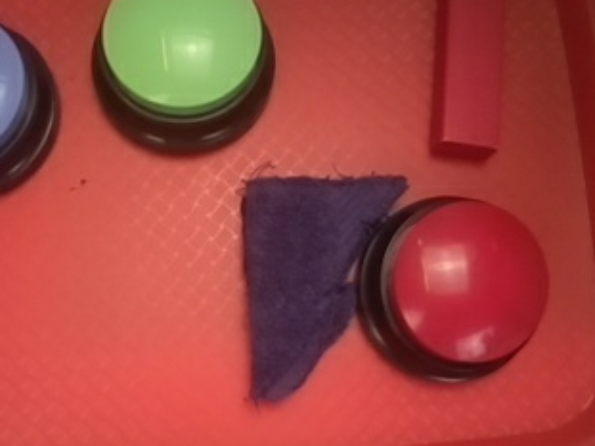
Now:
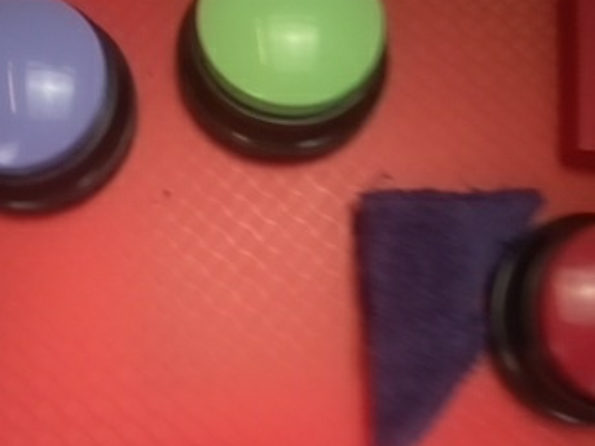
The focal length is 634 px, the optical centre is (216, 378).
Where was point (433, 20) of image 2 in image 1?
[319, 28]
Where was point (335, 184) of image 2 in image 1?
[227, 173]
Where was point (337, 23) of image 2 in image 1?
[219, 36]
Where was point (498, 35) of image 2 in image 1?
[378, 40]
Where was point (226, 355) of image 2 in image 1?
[131, 319]
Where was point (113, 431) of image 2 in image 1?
[36, 383]
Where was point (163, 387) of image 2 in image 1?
[78, 346]
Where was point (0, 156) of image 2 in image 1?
out of view
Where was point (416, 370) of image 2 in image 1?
[291, 332]
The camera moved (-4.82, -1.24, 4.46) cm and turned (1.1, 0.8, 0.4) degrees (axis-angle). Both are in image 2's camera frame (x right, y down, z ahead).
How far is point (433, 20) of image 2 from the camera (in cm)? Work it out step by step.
Match in image 1: (319, 28)
Lens distortion: too large to triangulate
Estimated depth ≈ 26.4 cm
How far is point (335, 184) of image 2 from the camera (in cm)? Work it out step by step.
Match in image 1: (227, 173)
Lens distortion: small
With the camera's turn undone = (227, 173) rotated by (-1.1, -0.8, -0.4) degrees = (217, 186)
Parallax in x = 217 - 335 = -118 px
Pixels from centre = 217 - 216 = 1 px
Depth = (focal length × move right - pixels from centre × move ahead) / parallax = (634 × (-4.82) - 1 × 4.46) / (-118) = (-3055.88 - 4.46) / (-118) = -3060.34 / (-118) = 25.9 cm
